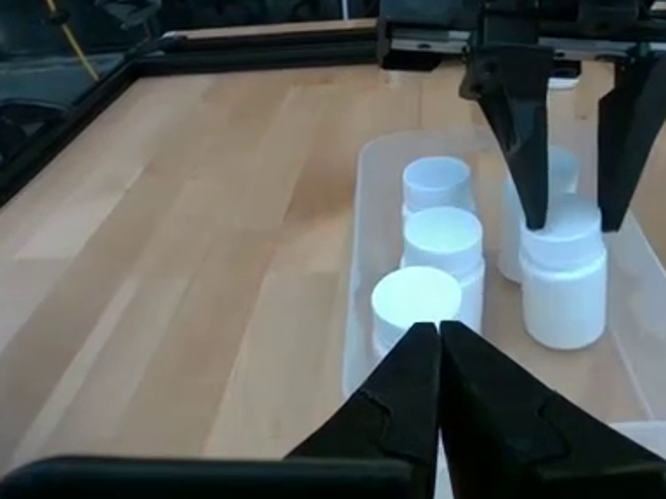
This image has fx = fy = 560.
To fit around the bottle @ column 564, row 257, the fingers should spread 3.9 cm.
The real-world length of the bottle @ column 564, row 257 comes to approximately 8.0 cm.
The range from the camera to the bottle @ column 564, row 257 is 26.0 cm.
